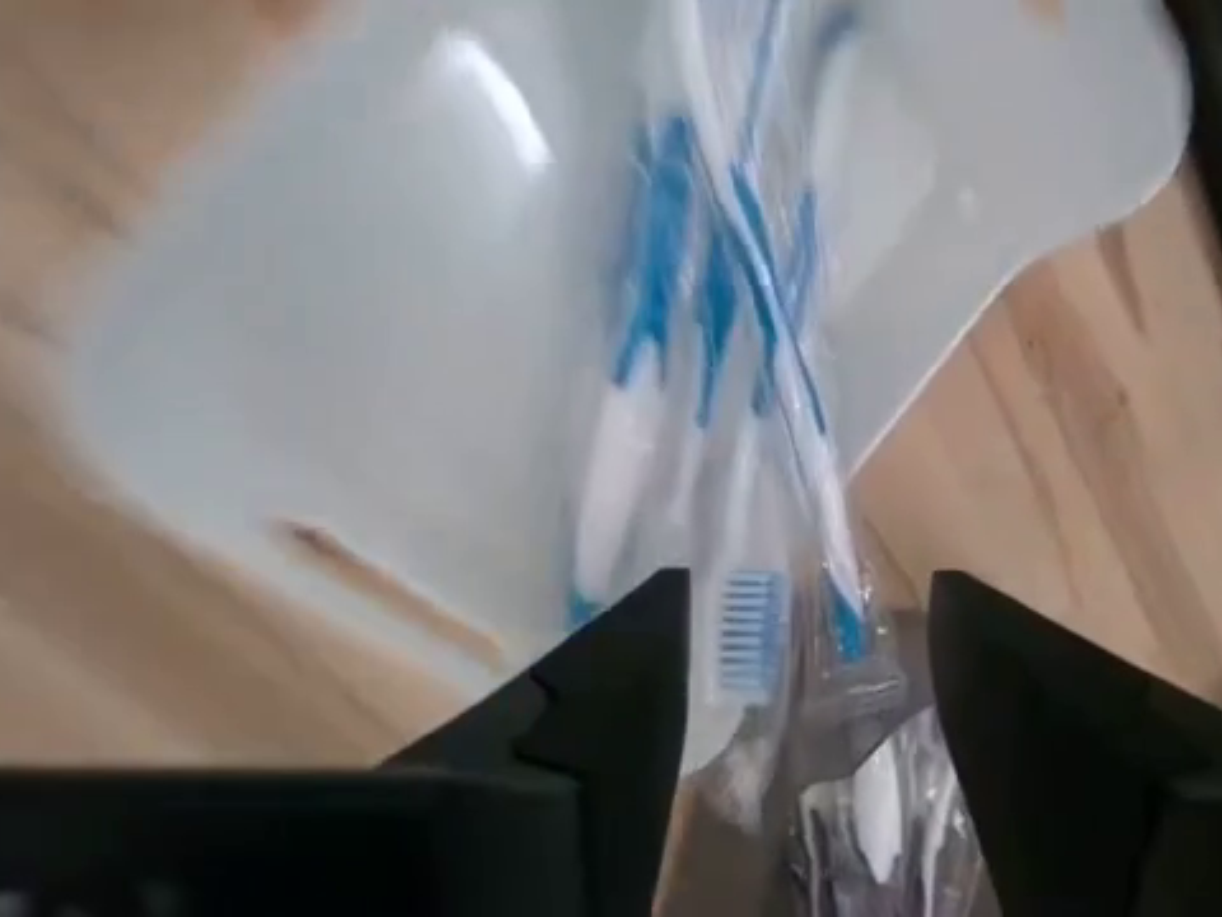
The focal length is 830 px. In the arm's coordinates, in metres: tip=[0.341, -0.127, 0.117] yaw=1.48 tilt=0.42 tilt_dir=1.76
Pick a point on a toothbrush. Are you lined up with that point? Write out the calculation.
Toothbrush: pixel (635, 396)
Where the gripper would land: (632, 460)
Gap right in the picture ~ 0.002 m
Gap up in the picture ~ 0.014 m
Picture right, in the arm's axes = (cos(yaw), sin(yaw)) = (cos(1.48), sin(1.48)) = (0.091, 0.996)
Picture up, in the arm's axes = (-sin(yaw), cos(yaw)) = (-0.996, 0.091)
Move = gap right * picture right + gap up * picture up = 0.002 * (0.091, 0.996) + 0.014 * (-0.996, 0.091) = (-0.014, 0.003) m
Target = tip + move = (0.341, -0.127) + (-0.014, 0.003) = (0.327, -0.124) m
Distance to move = sqrt((-0.014)**2 + 0.003**2) = 0.014 m
Lined up (within 0.02 m)? 0.014 < 0.02, so yes
